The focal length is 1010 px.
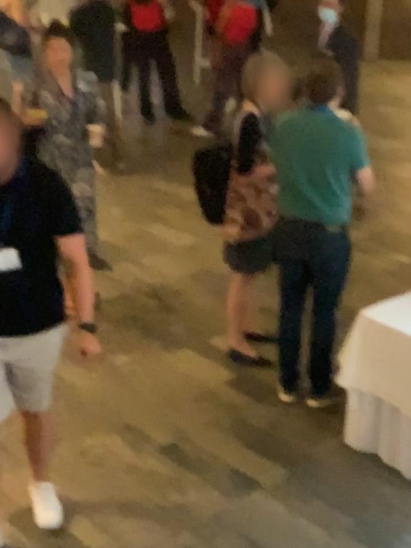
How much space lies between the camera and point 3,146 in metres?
3.89

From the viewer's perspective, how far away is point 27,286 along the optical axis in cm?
397

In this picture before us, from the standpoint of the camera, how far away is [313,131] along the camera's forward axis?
190 inches

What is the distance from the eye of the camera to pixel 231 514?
433cm

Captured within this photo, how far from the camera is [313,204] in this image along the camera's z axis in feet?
16.1

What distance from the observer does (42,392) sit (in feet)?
14.1

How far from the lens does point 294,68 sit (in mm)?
4947
